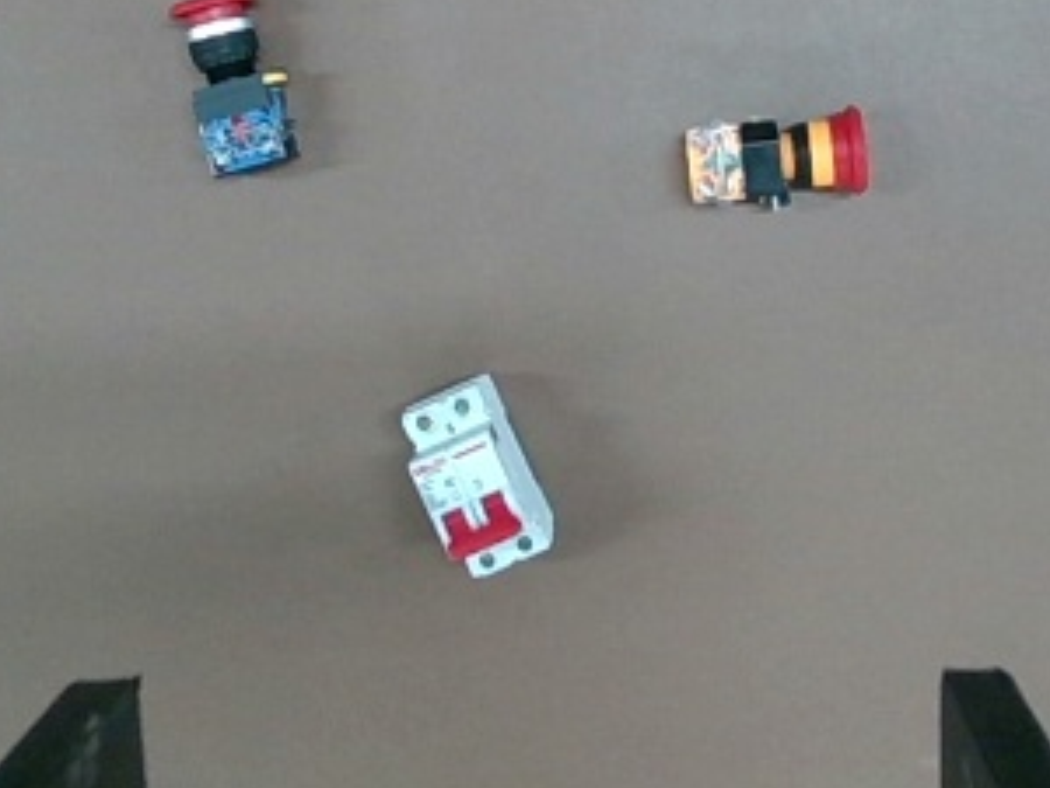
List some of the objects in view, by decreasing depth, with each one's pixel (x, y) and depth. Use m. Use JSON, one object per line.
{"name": "small electronic component", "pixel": [764, 162], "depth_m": 0.579}
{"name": "white circuit breaker", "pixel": [474, 481], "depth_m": 0.550}

